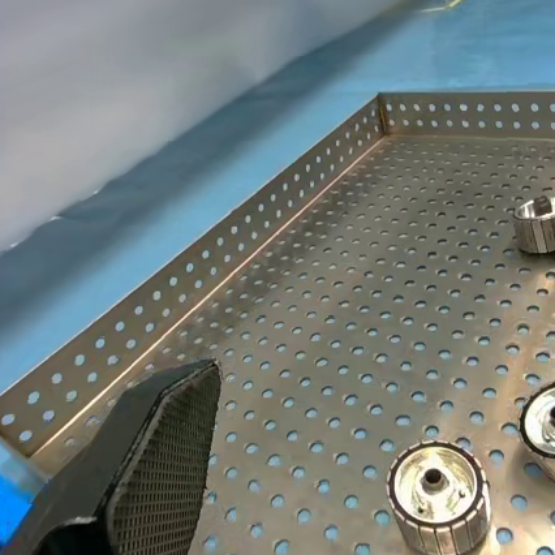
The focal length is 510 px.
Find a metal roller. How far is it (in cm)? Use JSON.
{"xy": [437, 483], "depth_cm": 18.3}
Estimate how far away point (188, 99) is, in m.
0.605
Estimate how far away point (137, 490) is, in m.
0.066
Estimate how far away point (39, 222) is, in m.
0.502
